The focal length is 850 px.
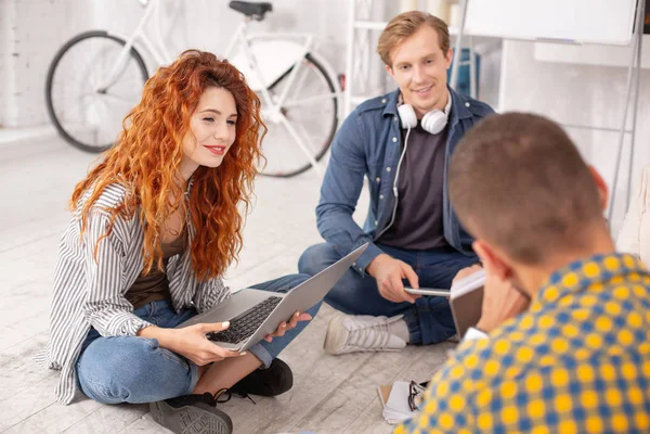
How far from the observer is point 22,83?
462 centimetres

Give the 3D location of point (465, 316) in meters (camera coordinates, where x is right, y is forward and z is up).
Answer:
(0.22, 1.32, -0.15)

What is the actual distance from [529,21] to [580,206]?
235cm

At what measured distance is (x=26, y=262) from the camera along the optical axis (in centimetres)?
301

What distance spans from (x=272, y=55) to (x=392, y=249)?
203 centimetres

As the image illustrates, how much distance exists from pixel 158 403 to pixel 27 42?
128 inches

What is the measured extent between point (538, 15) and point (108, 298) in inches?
77.2

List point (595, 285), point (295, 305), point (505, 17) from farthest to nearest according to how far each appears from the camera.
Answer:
1. point (505, 17)
2. point (295, 305)
3. point (595, 285)

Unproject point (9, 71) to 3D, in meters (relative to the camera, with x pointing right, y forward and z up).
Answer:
(-1.70, 4.56, 0.78)

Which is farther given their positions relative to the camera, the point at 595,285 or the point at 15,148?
the point at 15,148

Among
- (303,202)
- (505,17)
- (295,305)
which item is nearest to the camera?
(295,305)

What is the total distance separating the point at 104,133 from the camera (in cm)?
482

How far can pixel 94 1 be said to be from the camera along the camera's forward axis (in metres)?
4.75

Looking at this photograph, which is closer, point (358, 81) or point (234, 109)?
point (234, 109)

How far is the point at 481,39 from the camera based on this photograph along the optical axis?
403cm

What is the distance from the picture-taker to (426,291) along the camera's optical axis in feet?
6.75

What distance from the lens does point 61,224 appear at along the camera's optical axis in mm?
3420

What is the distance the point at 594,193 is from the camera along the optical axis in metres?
0.93

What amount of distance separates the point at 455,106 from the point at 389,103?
19 centimetres

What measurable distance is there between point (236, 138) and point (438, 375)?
3.95 ft

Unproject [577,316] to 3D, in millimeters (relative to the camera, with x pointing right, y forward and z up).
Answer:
(262, 881, -103)

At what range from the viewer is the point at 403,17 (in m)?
2.39

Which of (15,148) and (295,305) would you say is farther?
(15,148)
